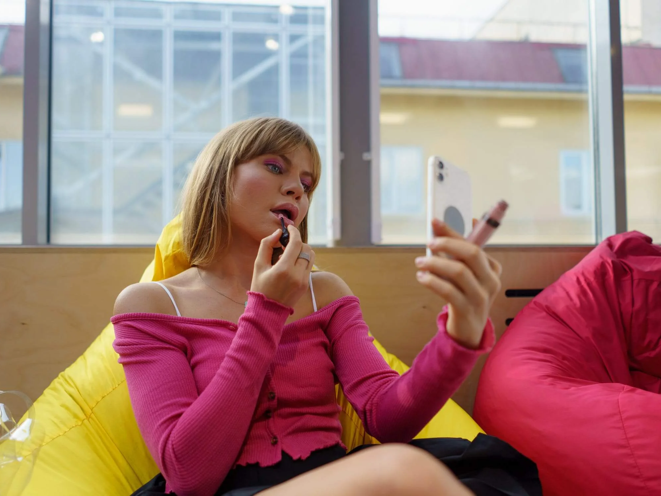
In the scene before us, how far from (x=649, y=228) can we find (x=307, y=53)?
5.10 feet

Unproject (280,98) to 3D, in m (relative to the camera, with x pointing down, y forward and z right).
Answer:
(-0.53, 1.98, -0.18)

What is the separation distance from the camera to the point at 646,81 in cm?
233

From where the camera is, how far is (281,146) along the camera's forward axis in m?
1.08

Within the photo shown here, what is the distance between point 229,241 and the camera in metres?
1.14

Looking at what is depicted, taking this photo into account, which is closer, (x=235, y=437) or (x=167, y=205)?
(x=235, y=437)

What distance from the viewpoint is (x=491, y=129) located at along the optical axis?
7.03 feet

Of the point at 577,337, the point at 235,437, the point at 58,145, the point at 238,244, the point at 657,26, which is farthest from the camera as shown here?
the point at 657,26

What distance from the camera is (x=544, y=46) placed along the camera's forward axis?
2.22 meters

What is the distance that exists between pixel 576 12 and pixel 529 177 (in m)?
0.71

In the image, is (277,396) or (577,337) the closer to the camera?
(277,396)

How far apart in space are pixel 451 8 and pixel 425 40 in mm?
172

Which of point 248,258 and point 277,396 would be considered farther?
point 248,258

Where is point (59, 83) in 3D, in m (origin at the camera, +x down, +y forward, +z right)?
(-0.55, 1.85, -0.91)

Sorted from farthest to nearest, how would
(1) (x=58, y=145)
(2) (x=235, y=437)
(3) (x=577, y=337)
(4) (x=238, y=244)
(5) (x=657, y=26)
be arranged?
(5) (x=657, y=26)
(1) (x=58, y=145)
(3) (x=577, y=337)
(4) (x=238, y=244)
(2) (x=235, y=437)

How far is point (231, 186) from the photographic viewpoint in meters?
1.08

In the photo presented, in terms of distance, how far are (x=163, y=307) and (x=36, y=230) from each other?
94 cm

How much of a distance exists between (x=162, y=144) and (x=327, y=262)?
73cm

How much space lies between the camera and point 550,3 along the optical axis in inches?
87.9

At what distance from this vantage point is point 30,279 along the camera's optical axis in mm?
1518

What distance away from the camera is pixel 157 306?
1.02 metres

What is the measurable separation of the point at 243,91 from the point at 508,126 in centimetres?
102

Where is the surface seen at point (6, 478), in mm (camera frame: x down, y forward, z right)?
(338, 811, -476)
